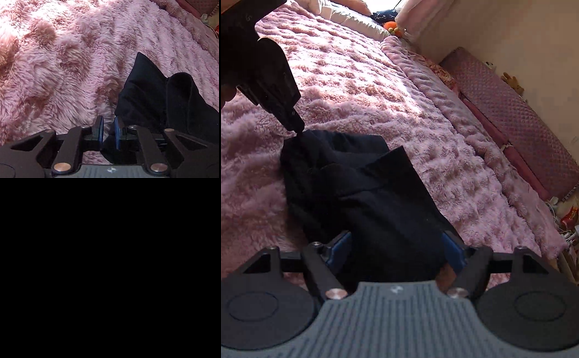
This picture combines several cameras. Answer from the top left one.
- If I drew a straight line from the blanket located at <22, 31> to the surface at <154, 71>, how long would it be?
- roughly 22.2 cm
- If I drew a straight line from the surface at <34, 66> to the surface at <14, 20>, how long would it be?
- roughly 9.8 cm
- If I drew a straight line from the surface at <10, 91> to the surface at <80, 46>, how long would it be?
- roughly 12.9 cm
